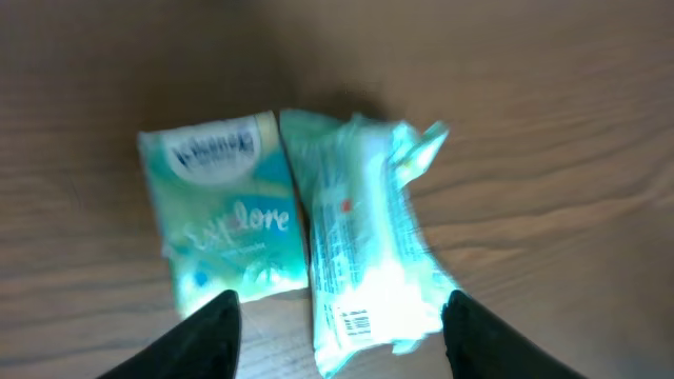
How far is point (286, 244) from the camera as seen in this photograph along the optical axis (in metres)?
0.138

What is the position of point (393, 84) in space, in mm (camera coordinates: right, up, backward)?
(31, 61, -196)

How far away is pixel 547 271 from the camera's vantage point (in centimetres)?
23.2

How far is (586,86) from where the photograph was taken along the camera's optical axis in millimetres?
250

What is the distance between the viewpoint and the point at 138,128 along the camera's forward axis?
0.152 metres

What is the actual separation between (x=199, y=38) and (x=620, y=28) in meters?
0.310

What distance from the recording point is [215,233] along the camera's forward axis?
0.132 meters

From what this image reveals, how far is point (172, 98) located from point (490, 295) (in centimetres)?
21.2

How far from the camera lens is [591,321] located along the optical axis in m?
0.245

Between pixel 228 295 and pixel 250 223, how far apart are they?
4.7 cm

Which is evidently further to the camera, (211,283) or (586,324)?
(586,324)

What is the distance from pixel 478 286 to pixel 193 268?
0.547 ft

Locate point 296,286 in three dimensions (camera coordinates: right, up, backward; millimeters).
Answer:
(-18, -40, -143)

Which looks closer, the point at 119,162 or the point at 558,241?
the point at 119,162

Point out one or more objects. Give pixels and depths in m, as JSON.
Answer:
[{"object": "small teal tissue pack", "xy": [228, 215], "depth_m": 0.132}, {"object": "longer green wipes packet", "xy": [362, 242], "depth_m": 0.145}, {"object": "barcode", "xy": [356, 322], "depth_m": 0.151}]

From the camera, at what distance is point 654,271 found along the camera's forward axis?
0.270 meters

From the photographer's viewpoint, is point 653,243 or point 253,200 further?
point 653,243

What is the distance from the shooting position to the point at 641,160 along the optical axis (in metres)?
0.269
